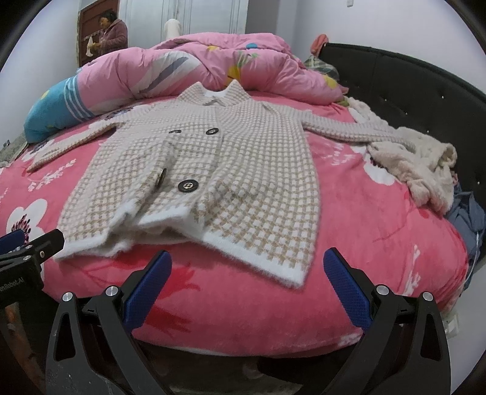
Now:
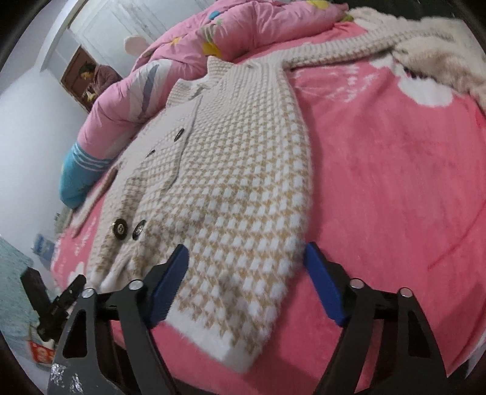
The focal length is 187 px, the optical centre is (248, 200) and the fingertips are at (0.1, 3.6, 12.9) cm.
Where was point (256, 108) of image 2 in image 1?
[281, 144]
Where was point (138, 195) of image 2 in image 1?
[173, 158]
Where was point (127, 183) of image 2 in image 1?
[164, 145]
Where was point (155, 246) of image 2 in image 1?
[217, 201]
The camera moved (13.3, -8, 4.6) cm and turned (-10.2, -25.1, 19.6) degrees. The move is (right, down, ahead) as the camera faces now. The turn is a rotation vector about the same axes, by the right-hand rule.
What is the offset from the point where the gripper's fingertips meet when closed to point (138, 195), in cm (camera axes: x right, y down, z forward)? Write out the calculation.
Match in image 1: (173, 158)
Lens distortion: too large to triangulate
Depth ≈ 20.2 cm
Right of the camera ≈ -13.5 cm
Down from the camera ≈ -0.6 cm
Offset = (right, down, depth) - fingertips = (-13.5, -0.6, 20.2) - (0.1, 3.6, 12.9) = (-13.6, -4.2, 7.3) cm
Between the fingers? no
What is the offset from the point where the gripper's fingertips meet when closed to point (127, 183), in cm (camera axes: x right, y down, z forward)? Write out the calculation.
Match in image 1: (164, 145)
Lens distortion: too large to triangulate
Depth ≈ 21.2 cm
Right of the camera ≈ -16.2 cm
Down from the camera ≈ -2.2 cm
Offset = (right, down, depth) - fingertips = (-16.2, -2.2, 21.2) - (0.1, 3.6, 12.9) = (-16.3, -5.8, 8.3) cm
Between the fingers? no
